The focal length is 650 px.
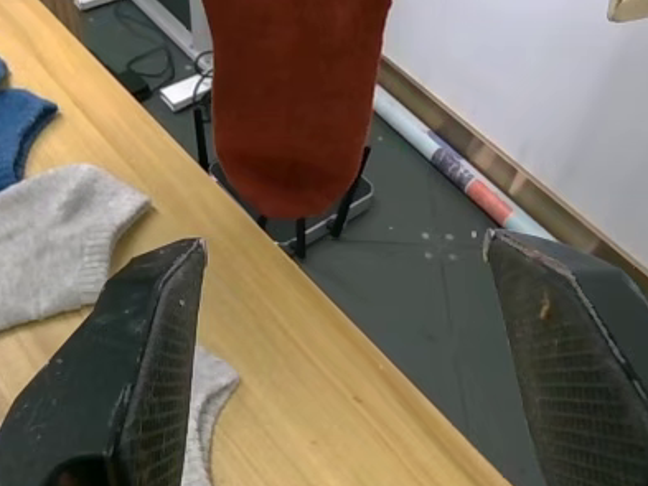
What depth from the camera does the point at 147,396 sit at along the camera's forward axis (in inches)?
2.65

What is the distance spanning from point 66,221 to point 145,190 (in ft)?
0.168

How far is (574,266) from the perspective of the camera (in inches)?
3.22

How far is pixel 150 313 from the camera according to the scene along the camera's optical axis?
7.4cm

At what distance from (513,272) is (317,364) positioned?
24.4 centimetres

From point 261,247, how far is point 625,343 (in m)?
0.310

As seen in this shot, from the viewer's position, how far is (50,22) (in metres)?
0.483

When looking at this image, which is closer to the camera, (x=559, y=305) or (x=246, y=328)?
(x=559, y=305)

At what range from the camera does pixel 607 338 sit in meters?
0.070

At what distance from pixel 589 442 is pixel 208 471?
24.9cm

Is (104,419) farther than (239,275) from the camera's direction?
No

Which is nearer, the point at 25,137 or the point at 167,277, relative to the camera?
the point at 167,277

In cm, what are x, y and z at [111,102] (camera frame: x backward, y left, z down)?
(-42.9, 14.6, -9.6)

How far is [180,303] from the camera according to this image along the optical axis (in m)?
0.086

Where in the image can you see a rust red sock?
(295,73)

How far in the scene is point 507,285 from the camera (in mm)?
100

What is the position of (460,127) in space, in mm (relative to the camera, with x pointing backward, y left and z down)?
(-1271, -268, -227)

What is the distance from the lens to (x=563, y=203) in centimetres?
116.6
